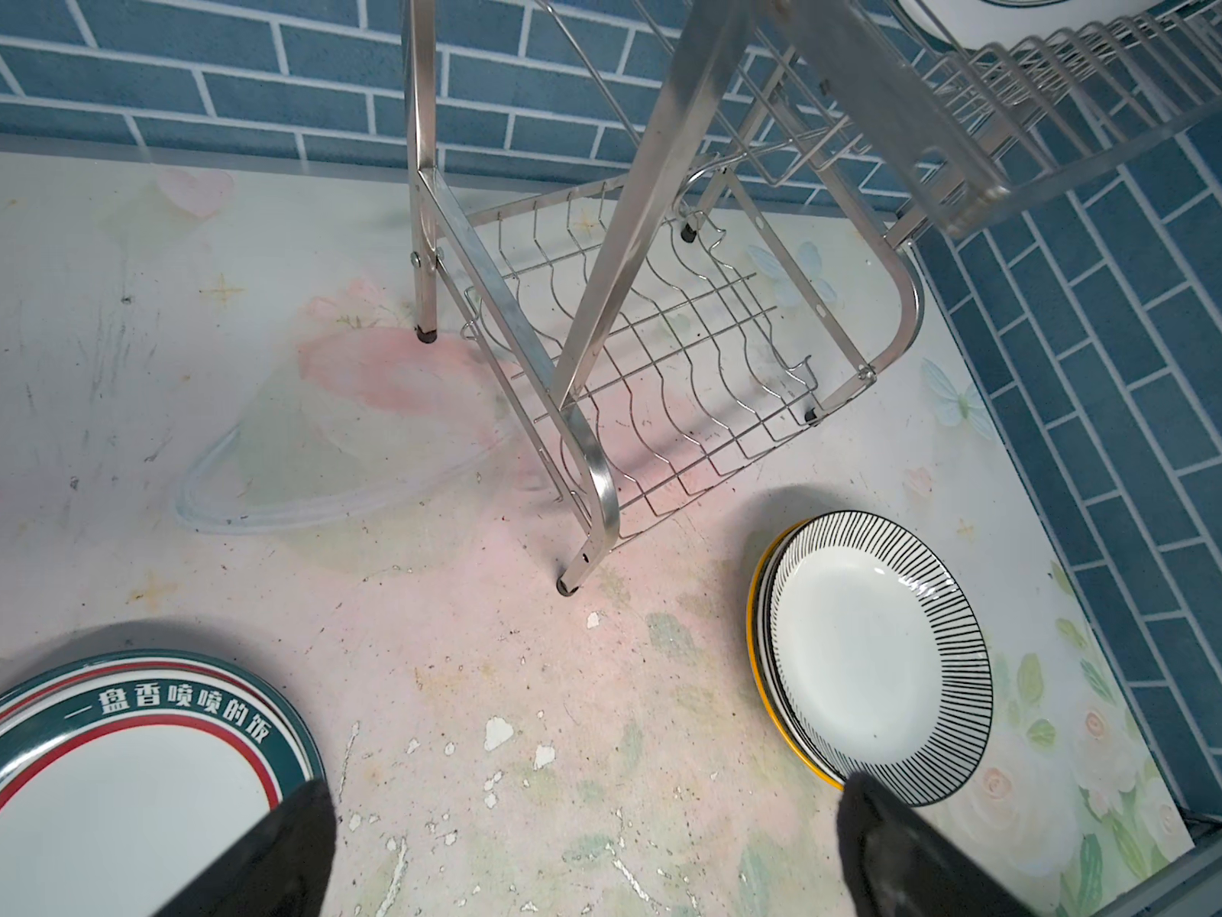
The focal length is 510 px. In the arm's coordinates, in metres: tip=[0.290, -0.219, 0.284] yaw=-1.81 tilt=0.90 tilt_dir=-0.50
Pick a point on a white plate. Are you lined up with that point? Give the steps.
White plate: pixel (85, 794)
Spot straight below the gripper: (458, 736)
Error right in the picture: about -0.190 m
Error up in the picture: about -0.023 m
Picture right, in the arm's axes = (cos(yaw), sin(yaw)) = (cos(-1.81), sin(-1.81)) = (-0.237, -0.972)
Picture up, in the arm's axes = (-sin(yaw), cos(yaw)) = (0.972, -0.237)
Move = error right * picture right + error up * picture up = -0.190 * (-0.237, -0.972) + (-0.023) * (0.972, -0.237) = (0.023, 0.190) m
Target = tip + move = (0.290, -0.219) + (0.023, 0.190) = (0.313, -0.029) m
Distance to move = sqrt(0.023^2 + 0.190^2) = 0.191 m
Lined up (within 0.02 m)? 0.191 >= 0.02, so no
